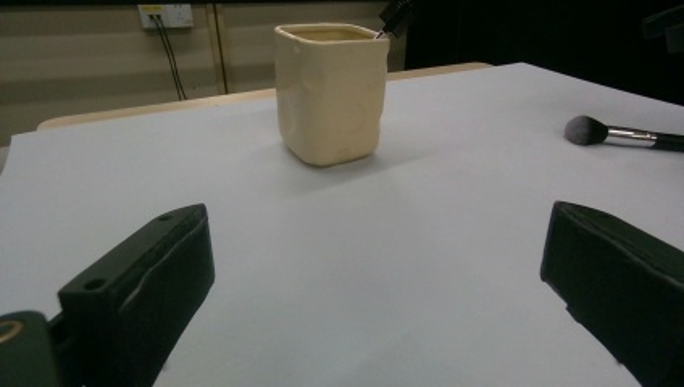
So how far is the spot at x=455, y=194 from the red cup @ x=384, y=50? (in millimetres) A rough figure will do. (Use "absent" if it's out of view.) absent
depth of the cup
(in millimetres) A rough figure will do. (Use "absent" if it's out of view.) 276 millimeters
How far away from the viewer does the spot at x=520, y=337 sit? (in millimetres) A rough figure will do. 185 millimeters
